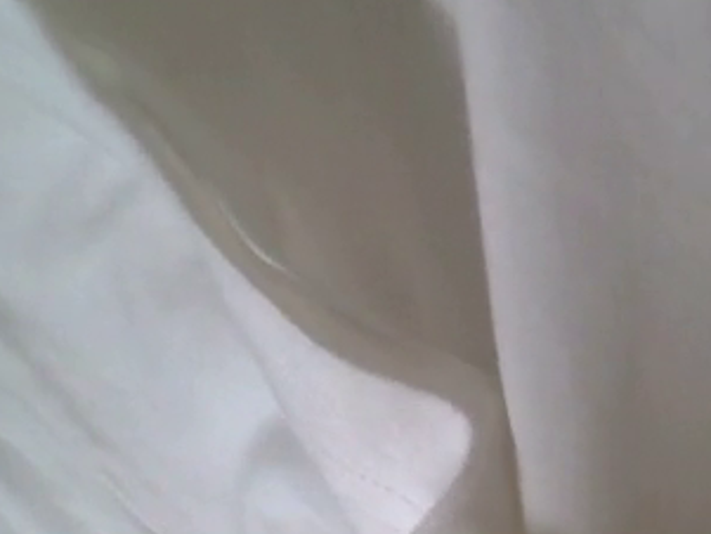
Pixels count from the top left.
1. Depth of the surface at (594, 36) from the viewer?
A. 7.2 inches B. 4.5 inches
B.
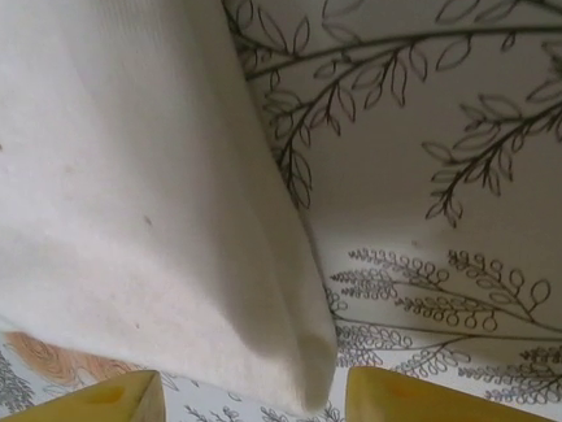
2. Depth of the surface at (513, 392) from the viewer?
A. 3.9 inches B. 7.5 inches
A.
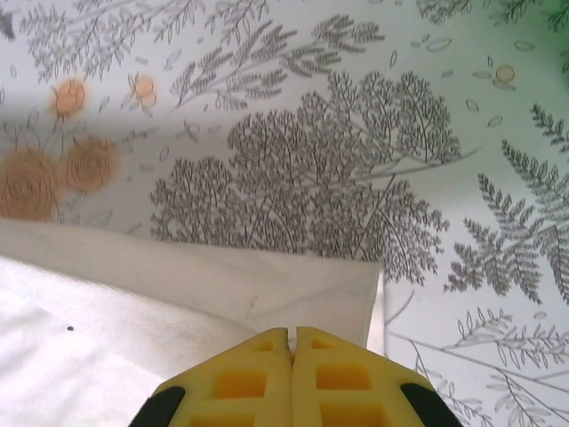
3. Depth of the surface at (23, 78) from the viewer?
A. 13.3 inches B. 7.6 inches C. 40.8 inches D. 23.3 inches
B.
